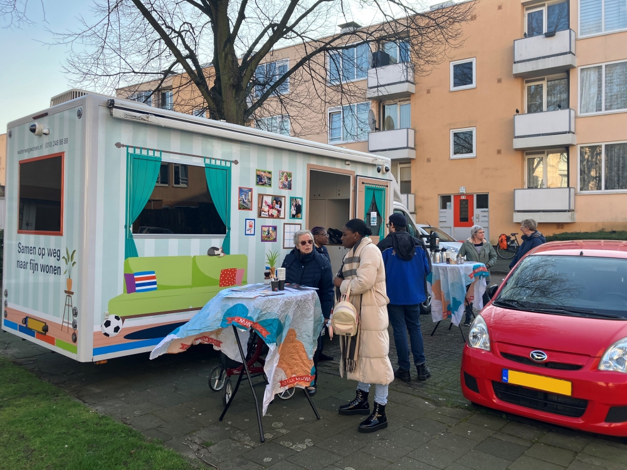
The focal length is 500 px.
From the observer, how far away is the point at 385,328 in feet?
13.8

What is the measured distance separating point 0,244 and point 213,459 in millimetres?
10065

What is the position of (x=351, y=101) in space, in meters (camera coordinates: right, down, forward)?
(1.03, -3.63, 13.56)

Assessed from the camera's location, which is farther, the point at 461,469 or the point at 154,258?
the point at 154,258

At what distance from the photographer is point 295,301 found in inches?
170

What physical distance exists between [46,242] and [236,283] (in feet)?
6.88

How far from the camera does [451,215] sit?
21.6 metres

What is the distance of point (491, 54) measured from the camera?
2047cm

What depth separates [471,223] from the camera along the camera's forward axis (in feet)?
69.1

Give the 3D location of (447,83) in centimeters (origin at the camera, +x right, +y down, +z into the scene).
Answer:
(578, -654, 2164)

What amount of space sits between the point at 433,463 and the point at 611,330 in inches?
68.3

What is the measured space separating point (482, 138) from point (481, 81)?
2355mm

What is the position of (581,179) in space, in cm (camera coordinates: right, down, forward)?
(1008, -209, 1884)

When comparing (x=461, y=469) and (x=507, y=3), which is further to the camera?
(x=507, y=3)

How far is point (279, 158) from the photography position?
6.55 meters

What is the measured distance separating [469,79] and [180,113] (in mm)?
18360

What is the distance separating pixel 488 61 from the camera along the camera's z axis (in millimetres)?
20547

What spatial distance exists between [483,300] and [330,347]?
291 centimetres

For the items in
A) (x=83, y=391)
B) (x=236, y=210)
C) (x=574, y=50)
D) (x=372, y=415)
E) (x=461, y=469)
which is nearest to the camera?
(x=461, y=469)

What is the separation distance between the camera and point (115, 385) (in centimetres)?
528

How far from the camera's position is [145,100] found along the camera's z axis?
40.4ft

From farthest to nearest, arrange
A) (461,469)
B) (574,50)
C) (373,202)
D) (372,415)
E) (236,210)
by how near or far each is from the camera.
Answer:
(574,50)
(373,202)
(236,210)
(372,415)
(461,469)

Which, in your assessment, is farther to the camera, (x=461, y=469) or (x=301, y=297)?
(x=301, y=297)
